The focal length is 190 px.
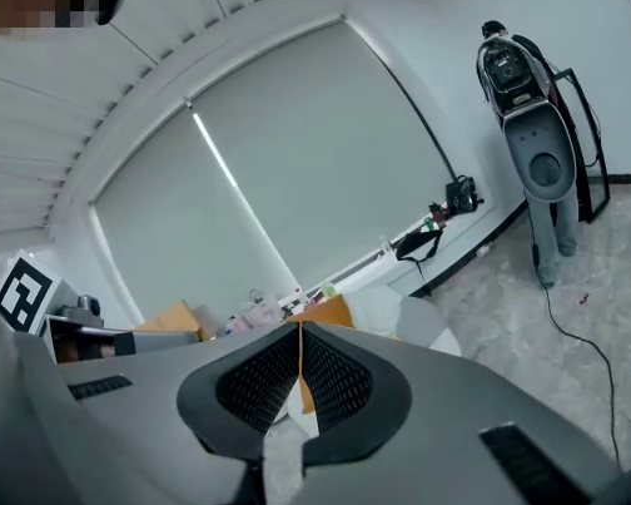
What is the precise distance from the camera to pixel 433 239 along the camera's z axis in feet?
4.476

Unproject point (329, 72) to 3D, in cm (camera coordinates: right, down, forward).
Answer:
(14.8, -156.2, 123.4)

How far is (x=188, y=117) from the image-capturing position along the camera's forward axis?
4.136 feet

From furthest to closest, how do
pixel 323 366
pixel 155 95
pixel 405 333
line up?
1. pixel 155 95
2. pixel 405 333
3. pixel 323 366

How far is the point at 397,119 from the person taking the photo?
135.2 centimetres

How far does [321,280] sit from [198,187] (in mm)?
1330

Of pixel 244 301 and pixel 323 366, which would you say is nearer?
pixel 323 366

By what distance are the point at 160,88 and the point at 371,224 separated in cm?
221.6

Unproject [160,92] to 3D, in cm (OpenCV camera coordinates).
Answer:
(-135.5, -136.2, 100.6)

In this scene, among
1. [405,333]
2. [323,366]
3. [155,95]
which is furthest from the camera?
[155,95]

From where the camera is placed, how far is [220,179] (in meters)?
1.407

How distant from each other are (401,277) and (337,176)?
0.936 meters

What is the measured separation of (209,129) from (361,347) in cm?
189.0

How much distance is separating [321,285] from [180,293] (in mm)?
1348

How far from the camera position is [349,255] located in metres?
1.582

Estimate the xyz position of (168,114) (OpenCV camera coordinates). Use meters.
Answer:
(-1.376, -1.249, 1.204)

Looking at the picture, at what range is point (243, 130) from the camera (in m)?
1.328

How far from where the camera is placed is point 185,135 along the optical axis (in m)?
1.300

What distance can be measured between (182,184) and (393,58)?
2212 mm

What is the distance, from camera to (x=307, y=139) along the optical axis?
1.370 metres

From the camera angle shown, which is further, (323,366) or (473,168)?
(473,168)

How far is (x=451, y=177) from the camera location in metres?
1.478

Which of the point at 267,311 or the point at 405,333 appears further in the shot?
the point at 267,311
